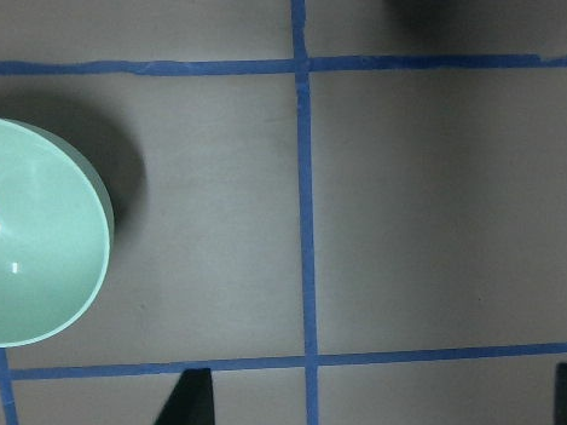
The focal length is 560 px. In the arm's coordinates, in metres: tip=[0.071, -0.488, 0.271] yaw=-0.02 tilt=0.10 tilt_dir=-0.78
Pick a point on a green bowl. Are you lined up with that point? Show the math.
Green bowl: pixel (28, 204)
Going straight down, the gripper lands at: (330, 188)
Gap right in the image ~ -0.218 m
Gap up in the image ~ -0.001 m
Image right, in the arm's axes = (cos(yaw), sin(yaw)) = (cos(-0.02), sin(-0.02)) = (1.000, -0.020)
Image up, in the arm's axes = (-sin(yaw), cos(yaw)) = (0.020, 1.000)
Move = gap right * image right + gap up * image up = -0.218 * (1.000, -0.020) + (-0.001) * (0.020, 1.000) = (-0.218, 0.003) m
Target = tip + move = (0.071, -0.488) + (-0.218, 0.003) = (-0.147, -0.485) m
Distance to move = sqrt((-0.218)**2 + 0.003**2) = 0.218 m
Lined up (within 0.02 m)? 0.218 >= 0.02, so no
